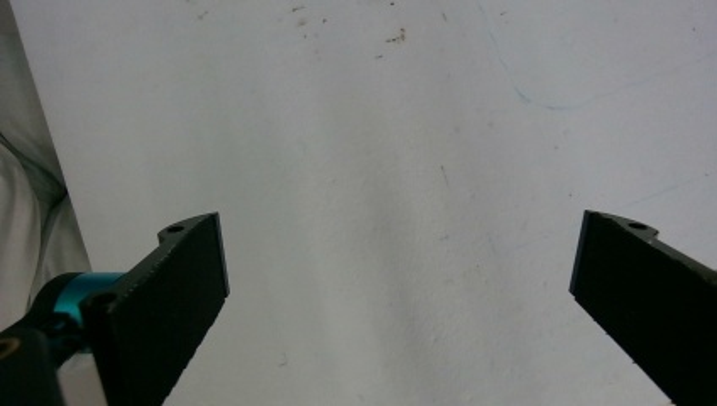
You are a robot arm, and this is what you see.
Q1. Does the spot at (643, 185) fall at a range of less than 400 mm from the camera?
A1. yes

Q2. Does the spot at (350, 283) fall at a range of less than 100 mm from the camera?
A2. no

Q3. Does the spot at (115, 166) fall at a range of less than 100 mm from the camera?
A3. no

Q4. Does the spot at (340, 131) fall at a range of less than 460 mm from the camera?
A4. yes

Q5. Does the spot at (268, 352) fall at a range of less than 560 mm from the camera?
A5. yes

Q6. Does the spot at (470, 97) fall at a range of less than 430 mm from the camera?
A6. yes

